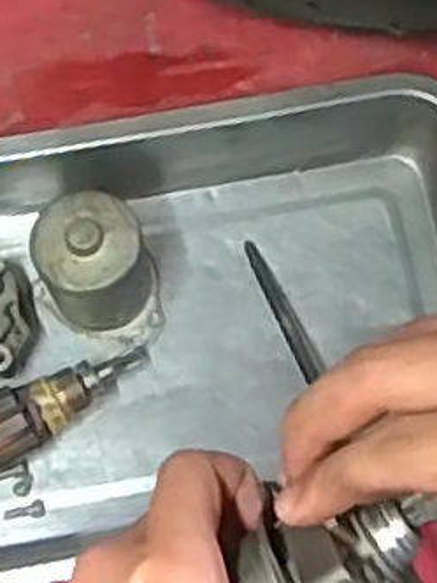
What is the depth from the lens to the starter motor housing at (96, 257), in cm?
50.3
